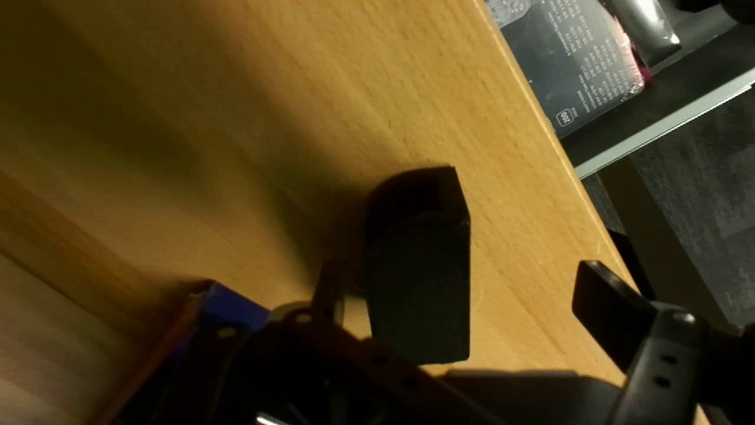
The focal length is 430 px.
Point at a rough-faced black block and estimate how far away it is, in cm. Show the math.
Pixel: (417, 213)
Edge pixels: (364, 265), (469, 266)
Size in the image = sqrt((469 - 364)^2 + (266 - 265)^2) = 105 px
Real size: about 4.2 cm
Depth = focal length * real size / size in the image = 430 * 4.2 / 105 = 17.2 cm
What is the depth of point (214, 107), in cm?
18.4
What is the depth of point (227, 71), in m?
0.176
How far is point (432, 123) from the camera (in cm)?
18.8
